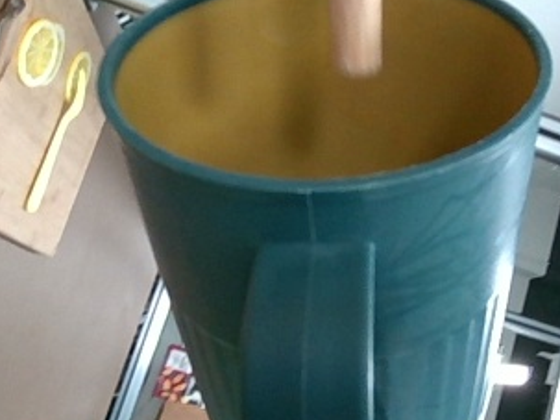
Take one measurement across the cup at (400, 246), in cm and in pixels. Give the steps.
Actual span: about 6.4 cm
Edges: (179, 322), (521, 205)
Span in pixels = sqrt((521 - 179)^2 + (322 - 205)^2) = 361 px
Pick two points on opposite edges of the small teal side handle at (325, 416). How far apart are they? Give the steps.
Actual span: about 1.8 cm
Edges: (244, 417), (372, 416)
Span in pixels = sqrt((372 - 244)^2 + (417 - 416)^2) = 128 px
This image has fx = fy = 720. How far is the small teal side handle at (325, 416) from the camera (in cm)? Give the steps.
Distance = focal length * actual span / span in pixels = 720 * 1.8 / 128 = 10.1 cm
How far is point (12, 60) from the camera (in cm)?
60.2
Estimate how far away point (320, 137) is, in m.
0.17
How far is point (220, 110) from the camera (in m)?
0.16
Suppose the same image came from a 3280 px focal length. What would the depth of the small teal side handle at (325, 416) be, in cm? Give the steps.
Distance = focal length * actual span / span in pixels = 3280 * 1.8 / 128 = 46.1 cm
